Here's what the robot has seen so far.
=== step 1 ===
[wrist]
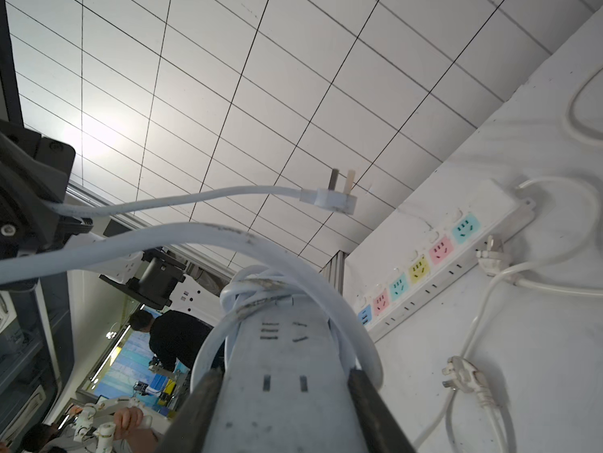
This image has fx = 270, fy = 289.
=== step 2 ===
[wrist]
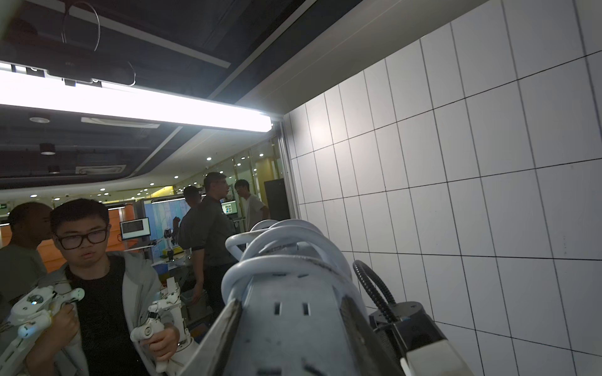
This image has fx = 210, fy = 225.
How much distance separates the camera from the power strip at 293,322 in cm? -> about 8.1 cm
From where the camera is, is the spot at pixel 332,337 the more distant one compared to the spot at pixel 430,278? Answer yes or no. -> no
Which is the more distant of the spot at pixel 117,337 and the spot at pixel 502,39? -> the spot at pixel 117,337
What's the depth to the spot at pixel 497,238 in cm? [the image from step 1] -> about 34.3 cm
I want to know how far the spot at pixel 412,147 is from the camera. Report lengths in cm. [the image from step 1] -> about 59.7 cm
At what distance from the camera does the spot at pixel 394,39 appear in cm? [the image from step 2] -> about 215.5 cm
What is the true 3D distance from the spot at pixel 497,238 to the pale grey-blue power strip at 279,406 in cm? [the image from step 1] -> about 36.1 cm
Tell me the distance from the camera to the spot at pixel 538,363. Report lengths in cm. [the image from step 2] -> about 43.8 cm
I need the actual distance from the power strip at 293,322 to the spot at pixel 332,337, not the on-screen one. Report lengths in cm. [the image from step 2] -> about 1.5 cm
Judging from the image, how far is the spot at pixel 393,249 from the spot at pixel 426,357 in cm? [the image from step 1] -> about 22.8 cm
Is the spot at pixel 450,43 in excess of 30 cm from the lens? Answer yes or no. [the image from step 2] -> yes
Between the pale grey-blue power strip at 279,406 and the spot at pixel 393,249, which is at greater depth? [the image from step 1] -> the spot at pixel 393,249
